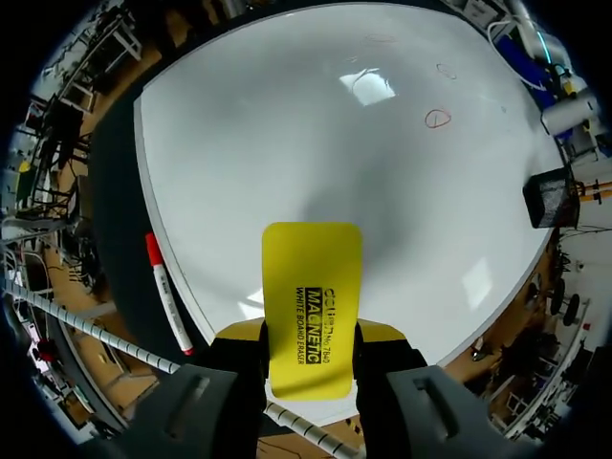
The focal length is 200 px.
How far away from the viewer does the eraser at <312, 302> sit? approx. 9 cm
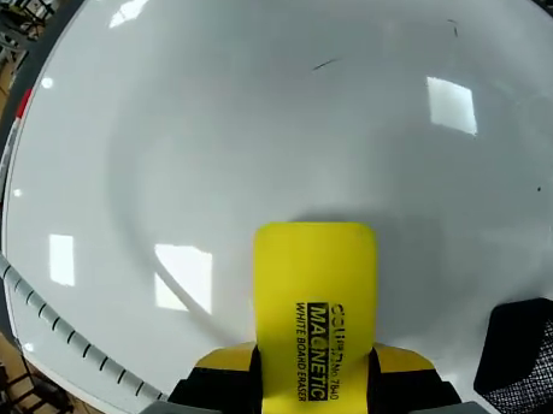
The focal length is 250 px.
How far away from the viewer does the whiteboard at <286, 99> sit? approx. 14 cm
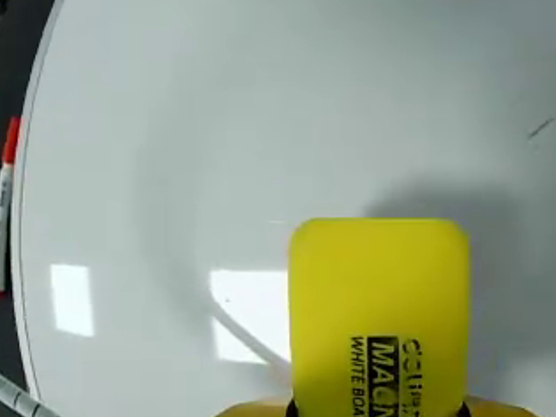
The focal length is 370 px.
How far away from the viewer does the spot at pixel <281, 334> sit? approx. 16 cm
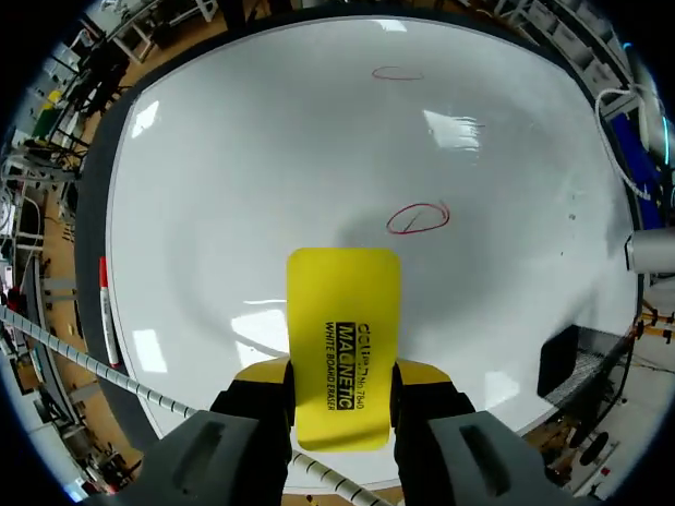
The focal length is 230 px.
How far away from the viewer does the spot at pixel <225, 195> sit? approx. 17 cm
